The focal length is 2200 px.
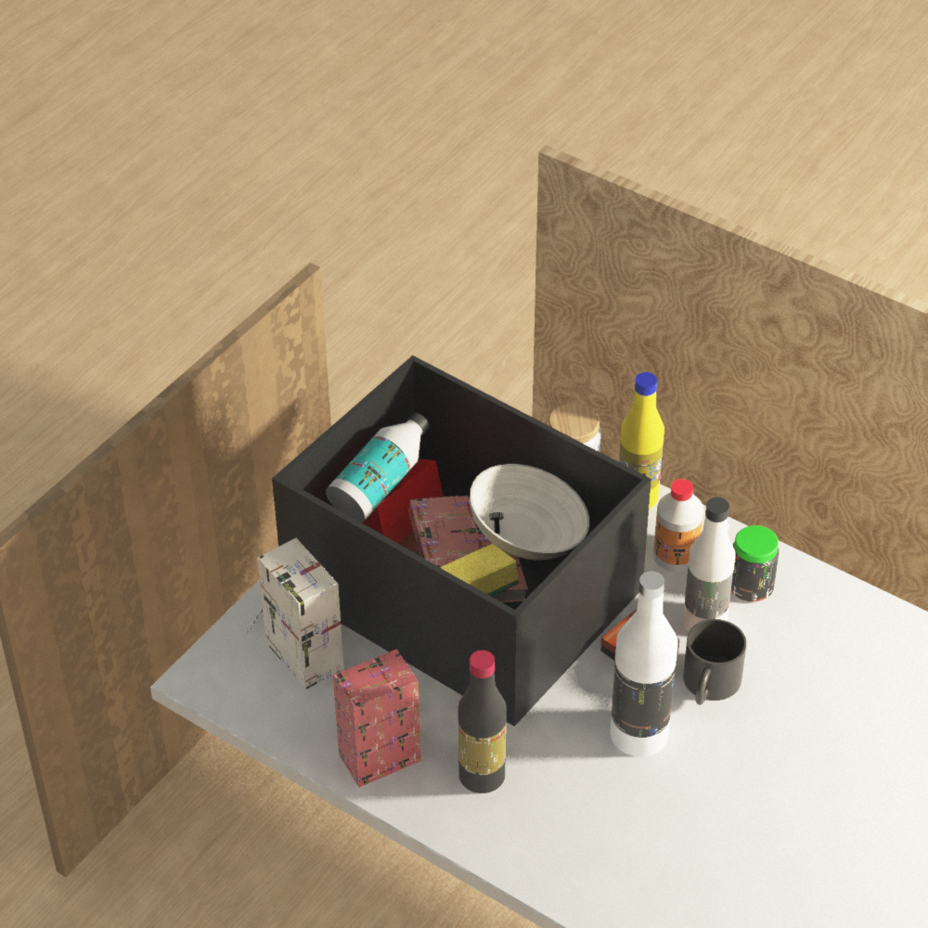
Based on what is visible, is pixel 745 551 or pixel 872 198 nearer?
pixel 745 551

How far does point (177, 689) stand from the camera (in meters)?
2.933

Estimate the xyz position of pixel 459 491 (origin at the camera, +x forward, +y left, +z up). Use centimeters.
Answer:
(317.7, 0.6, -4.0)

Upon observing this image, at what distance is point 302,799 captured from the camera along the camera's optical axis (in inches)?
142.15

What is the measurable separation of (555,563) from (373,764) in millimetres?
445

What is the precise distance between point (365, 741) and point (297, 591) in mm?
215

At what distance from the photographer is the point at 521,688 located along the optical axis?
2.847 meters

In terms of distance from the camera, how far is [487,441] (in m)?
3.062

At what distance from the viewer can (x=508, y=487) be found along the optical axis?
2994 millimetres

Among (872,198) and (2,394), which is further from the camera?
(872,198)

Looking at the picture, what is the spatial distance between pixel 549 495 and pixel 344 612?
32.2cm

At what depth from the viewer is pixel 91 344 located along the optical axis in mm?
4390

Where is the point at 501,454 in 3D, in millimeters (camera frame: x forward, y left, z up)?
(3060, -52, 14)

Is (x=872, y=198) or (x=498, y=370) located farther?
(x=872, y=198)

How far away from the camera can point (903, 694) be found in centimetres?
292.2

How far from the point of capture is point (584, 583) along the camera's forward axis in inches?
112.81

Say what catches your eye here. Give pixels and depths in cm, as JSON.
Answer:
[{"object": "bottle", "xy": [482, 728], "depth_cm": 271.7}, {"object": "bowl", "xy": [529, 511], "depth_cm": 299.3}]

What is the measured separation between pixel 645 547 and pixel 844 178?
199.0 cm
